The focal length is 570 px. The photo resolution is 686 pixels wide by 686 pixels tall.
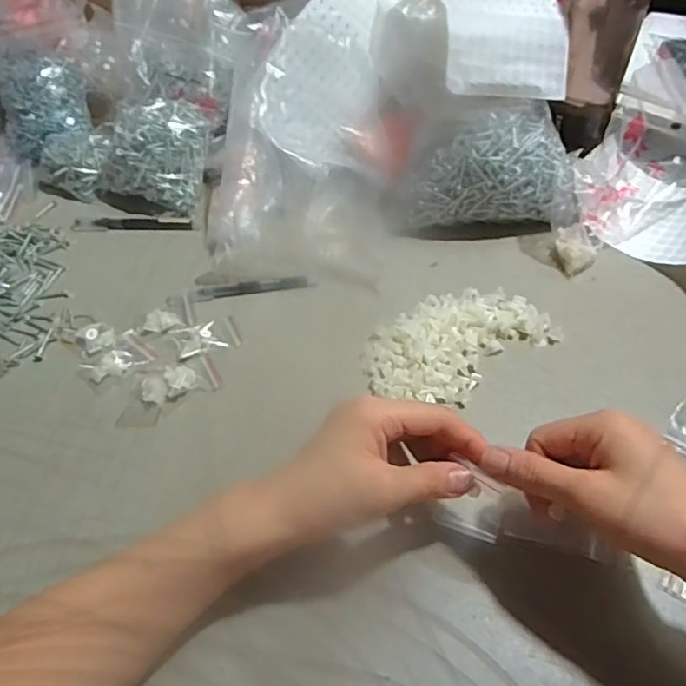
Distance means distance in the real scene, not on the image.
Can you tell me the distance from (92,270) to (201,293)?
0.12m

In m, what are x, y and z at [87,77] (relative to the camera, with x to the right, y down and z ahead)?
(-0.318, -0.330, 0.715)

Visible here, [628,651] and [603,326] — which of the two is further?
[603,326]

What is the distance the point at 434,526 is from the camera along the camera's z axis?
39.3 cm

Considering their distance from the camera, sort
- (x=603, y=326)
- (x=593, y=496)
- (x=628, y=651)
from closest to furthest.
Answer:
(x=593, y=496)
(x=628, y=651)
(x=603, y=326)

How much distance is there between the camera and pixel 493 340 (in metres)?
0.49

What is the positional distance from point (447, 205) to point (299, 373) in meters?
0.22

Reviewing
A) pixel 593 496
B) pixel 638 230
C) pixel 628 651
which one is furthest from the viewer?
pixel 638 230

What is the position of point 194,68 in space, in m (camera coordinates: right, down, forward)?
(-0.162, -0.301, 0.629)

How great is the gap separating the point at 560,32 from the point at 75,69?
541 mm

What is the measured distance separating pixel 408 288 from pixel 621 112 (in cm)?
24.5

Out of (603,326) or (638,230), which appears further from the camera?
(638,230)

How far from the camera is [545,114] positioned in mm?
560

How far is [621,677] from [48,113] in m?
0.75

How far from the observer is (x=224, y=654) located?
35.0 centimetres

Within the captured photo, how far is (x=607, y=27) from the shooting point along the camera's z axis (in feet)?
1.52

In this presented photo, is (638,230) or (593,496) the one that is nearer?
(593,496)

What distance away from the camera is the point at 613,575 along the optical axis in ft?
1.21

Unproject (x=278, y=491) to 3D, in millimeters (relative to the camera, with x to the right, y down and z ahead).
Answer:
(-37, 86, 332)

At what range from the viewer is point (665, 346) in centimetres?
49.0

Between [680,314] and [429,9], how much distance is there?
34.6 centimetres

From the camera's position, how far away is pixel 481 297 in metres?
0.52

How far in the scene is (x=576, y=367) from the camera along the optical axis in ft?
1.57
